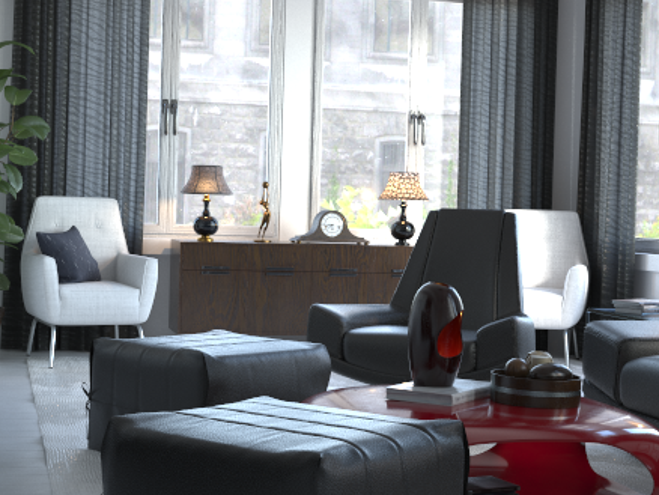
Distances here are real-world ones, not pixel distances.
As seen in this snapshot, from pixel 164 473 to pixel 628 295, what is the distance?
4835mm

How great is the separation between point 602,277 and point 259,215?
1.90 m

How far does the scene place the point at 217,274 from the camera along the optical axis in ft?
22.6

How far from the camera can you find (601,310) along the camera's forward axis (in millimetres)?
5538

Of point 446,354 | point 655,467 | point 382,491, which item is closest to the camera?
point 382,491

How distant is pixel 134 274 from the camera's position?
6.62 metres

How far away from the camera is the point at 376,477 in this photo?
2.52 metres

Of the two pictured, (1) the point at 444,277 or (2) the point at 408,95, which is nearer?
(1) the point at 444,277

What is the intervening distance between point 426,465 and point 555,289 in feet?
15.4

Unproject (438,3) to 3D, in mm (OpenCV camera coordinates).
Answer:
(626, -1402, 7657)

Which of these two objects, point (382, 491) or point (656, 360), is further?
point (656, 360)

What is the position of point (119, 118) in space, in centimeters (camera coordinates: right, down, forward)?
(-112, -69, 711)

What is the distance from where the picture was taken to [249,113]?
7410 millimetres

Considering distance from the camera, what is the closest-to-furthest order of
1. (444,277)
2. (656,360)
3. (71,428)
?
(656,360) → (71,428) → (444,277)

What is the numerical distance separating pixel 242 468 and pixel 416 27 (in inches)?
214

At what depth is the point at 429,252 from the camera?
17.7ft

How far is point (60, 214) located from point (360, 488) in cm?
464

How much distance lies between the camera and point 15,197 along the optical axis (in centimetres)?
660

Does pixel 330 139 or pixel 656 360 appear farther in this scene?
pixel 330 139

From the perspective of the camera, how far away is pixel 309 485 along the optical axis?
2.40 metres

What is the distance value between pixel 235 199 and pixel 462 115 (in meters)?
1.37

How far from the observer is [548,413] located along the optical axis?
344 centimetres

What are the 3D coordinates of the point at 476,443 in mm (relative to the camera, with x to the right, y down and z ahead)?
(349, 466, 3199)
